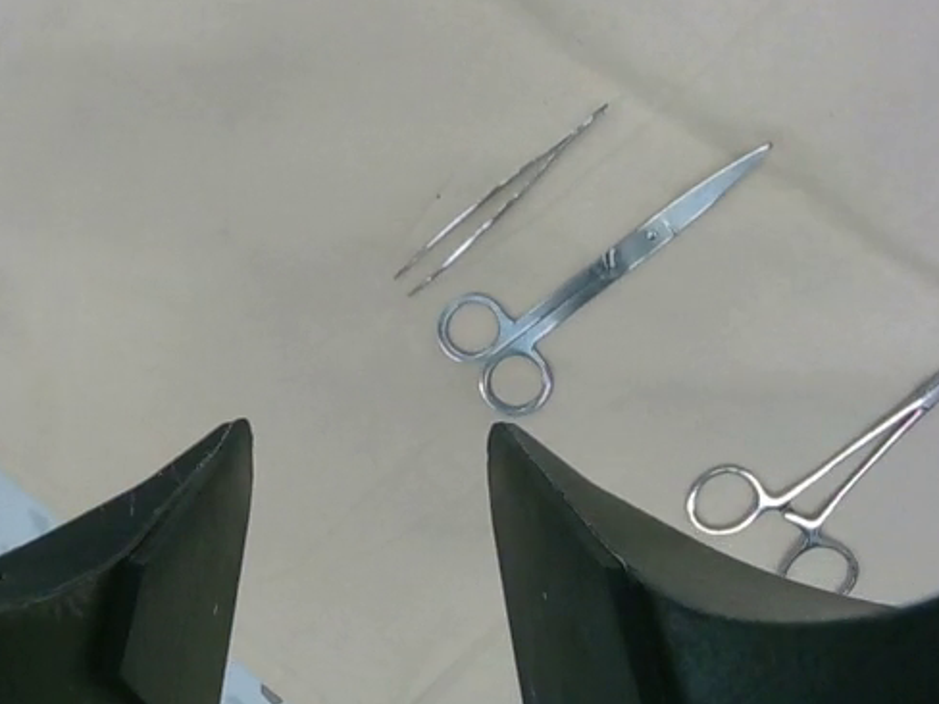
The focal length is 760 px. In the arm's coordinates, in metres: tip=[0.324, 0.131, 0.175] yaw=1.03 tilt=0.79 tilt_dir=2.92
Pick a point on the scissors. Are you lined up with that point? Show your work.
Scissors: at (520, 333)
Spot straight below the gripper: (494, 345)
Error right in the picture ≈ 0.011 m
Error up in the picture ≈ 0.005 m
Picture right, in the arm's axes = (cos(yaw), sin(yaw)) = (cos(1.03), sin(1.03)) = (0.515, 0.857)
Picture up, in the arm's axes = (-sin(yaw), cos(yaw)) = (-0.857, 0.515)
Move = error right × picture right + error up × picture up = 0.011 × (0.515, 0.857) + 0.005 × (-0.857, 0.515) = (0.001, 0.012) m
Goal = tip + move = (0.324, 0.131) + (0.001, 0.012) = (0.325, 0.143) m
Distance to move = √(0.001² + 0.012²) = 0.012 m
Lined up (within 0.02 m)? 0.012 < 0.02, so yes
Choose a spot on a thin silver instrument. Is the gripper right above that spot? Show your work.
Thin silver instrument: at (520, 183)
Spot straight below the gripper: (494, 345)
Error right in the picture ≈ 0.010 m
Error up in the picture ≈ 0.063 m
Picture right, in the arm's axes = (cos(yaw), sin(yaw)) = (cos(1.03), sin(1.03)) = (0.515, 0.857)
Picture up, in the arm's axes = (-sin(yaw), cos(yaw)) = (-0.857, 0.515)
Move = error right × picture right + error up × picture up = 0.010 × (0.515, 0.857) + 0.063 × (-0.857, 0.515) = (-0.049, 0.041) m
Goal = tip + move = (0.324, 0.131) + (-0.049, 0.041) = (0.275, 0.172) m
Distance to move = √((-0.049)² + 0.041²) = 0.064 m
Lined up (within 0.02 m)? 0.064 ≥ 0.02, so no
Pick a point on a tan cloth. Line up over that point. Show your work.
Tan cloth: at (143, 131)
Spot straight below the gripper: (494, 345)
Error right in the picture ≈ -0.154 m
Error up in the picture ≈ 0.089 m
Picture right, in the arm's axes = (cos(yaw), sin(yaw)) = (cos(1.03), sin(1.03)) = (0.515, 0.857)
Picture up, in the arm's axes = (-sin(yaw), cos(yaw)) = (-0.857, 0.515)
Move = error right × picture right + error up × picture up = -0.154 × (0.515, 0.857) + 0.089 × (-0.857, 0.515) = (-0.156, -0.086) m
Goal = tip + move = (0.324, 0.131) + (-0.156, -0.086) = (0.168, 0.045) m
Distance to move = √((-0.156)² + (-0.086)²) = 0.178 m
Lined up already (within 0.02 m)? 0.178 ≥ 0.02, so no
